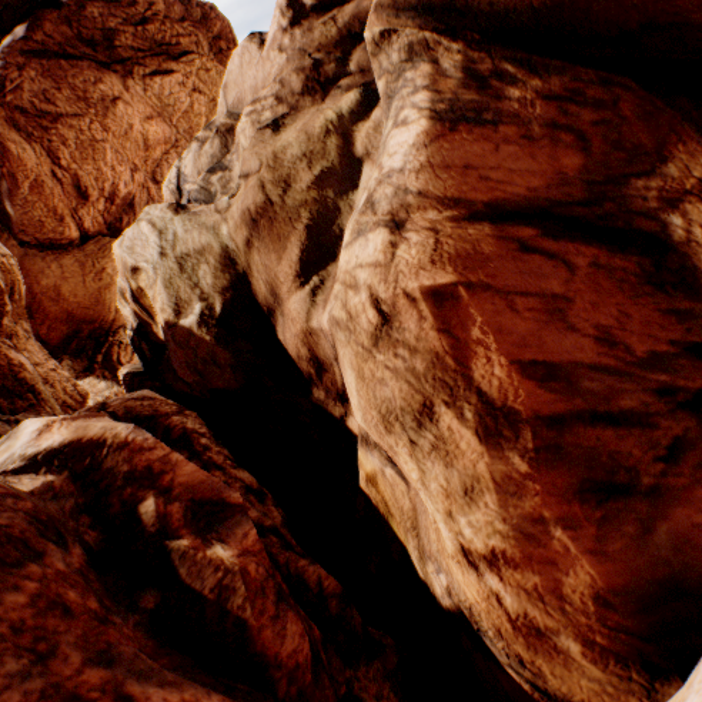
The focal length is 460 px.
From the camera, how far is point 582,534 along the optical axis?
12.9ft

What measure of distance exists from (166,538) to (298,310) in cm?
383

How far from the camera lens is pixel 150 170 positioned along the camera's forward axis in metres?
26.4

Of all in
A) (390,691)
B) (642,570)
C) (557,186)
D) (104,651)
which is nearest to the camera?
(104,651)

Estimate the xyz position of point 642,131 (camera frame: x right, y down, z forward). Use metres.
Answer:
(3.61, -2.71, 5.35)

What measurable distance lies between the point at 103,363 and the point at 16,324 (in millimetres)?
12793

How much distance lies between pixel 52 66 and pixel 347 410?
26963 millimetres

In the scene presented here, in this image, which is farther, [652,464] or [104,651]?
[652,464]

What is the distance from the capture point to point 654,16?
17.2 ft

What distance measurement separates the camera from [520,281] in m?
4.27

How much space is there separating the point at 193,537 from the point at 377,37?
6.76m

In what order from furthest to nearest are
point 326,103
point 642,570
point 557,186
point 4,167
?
point 4,167, point 326,103, point 557,186, point 642,570

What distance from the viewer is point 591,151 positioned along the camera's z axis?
539 centimetres

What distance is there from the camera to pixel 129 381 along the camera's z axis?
40.5 feet

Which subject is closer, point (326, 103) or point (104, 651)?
point (104, 651)

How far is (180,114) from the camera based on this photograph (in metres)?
27.0

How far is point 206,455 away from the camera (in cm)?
740

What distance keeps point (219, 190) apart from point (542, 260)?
8.79 metres

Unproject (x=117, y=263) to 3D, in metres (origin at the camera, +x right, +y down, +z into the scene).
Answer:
(-5.44, -2.08, 10.95)

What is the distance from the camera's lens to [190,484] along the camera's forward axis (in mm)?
5156

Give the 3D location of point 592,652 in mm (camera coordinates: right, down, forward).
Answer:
(2119, 2623, 3978)

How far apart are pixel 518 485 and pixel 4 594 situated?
3618 millimetres

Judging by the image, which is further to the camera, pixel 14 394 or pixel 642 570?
pixel 14 394
